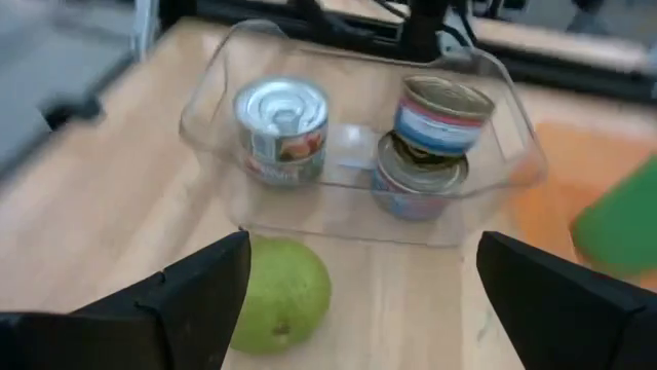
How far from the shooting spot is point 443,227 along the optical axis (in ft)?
1.009

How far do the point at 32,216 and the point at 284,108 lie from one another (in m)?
0.237

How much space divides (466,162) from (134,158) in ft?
1.054

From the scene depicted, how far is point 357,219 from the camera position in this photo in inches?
12.10

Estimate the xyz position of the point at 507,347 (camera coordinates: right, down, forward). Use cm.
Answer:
(13.3, 12.1, 24.8)

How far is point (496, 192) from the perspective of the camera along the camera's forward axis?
32.7 cm

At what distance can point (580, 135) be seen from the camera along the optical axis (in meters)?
0.409

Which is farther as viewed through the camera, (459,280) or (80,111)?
(80,111)

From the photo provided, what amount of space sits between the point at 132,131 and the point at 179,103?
6.2cm

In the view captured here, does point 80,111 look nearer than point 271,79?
No

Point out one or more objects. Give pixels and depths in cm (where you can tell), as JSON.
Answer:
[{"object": "green pear", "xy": [279, 305], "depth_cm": 19.2}, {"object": "clear container", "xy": [226, 98]}]

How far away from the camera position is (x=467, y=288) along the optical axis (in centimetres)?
27.5

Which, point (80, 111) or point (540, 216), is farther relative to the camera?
point (80, 111)

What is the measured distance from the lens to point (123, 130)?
0.354 m

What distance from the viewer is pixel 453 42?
467 mm

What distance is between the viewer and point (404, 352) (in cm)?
24.0

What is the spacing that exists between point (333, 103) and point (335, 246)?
19.7 cm

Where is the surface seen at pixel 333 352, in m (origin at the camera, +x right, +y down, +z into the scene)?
(0.001, 0.118, 0.236)
